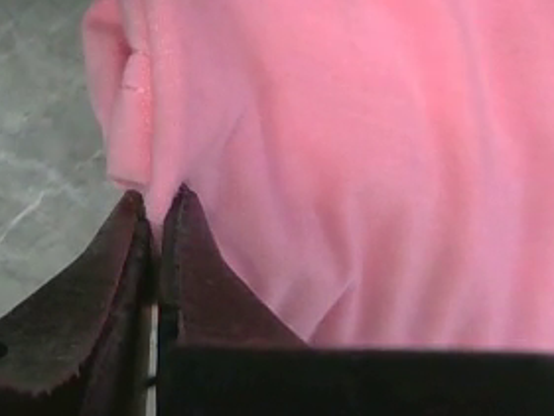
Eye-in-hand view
**How much distance separates the camera from the spot at pixel [2, 217]? No need to be exact.**
Somewhere near 19 cm.

**Say whether the spot at pixel [162, 269] is located less than 13 cm from the camera that shot this. (Y/N)**
Y

**Need depth of the spot at pixel [393, 310] from the camera. No need to be exact.**
I'd say 20 cm.

**How far does the spot at pixel [229, 156] lie from the point of view of this shot? No need to be exact.**
About 18 cm.

**What's the distance from my viewpoint to the spot at pixel [509, 48]? No need to be exact.**
That's 19 cm.

**Please tell me the depth of the spot at pixel [2, 245] as seen from the camera. No need to be exact.**
I'd estimate 20 cm.

**How much is the distance from the spot at pixel [509, 48] to the spot at pixel [2, 245]? No need to be exact.**
Roughly 13 cm in a straight line.

